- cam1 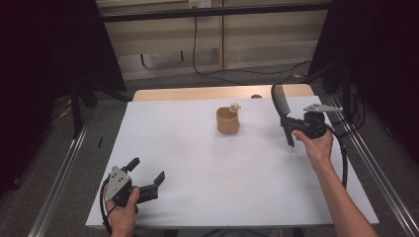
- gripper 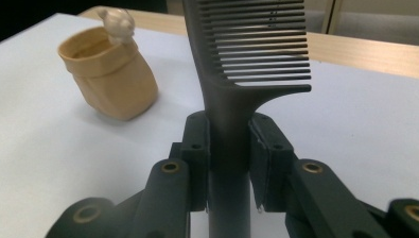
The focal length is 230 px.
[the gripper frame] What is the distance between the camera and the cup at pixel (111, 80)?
214 millimeters
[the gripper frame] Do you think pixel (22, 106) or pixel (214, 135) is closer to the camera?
pixel (214, 135)
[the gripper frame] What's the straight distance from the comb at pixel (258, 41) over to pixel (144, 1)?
1412 millimeters
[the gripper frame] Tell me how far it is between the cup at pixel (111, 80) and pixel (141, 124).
55 millimeters
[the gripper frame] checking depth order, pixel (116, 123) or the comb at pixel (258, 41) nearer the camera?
the comb at pixel (258, 41)
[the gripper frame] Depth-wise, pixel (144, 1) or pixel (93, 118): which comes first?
pixel (93, 118)
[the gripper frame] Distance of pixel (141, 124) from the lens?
242 millimeters
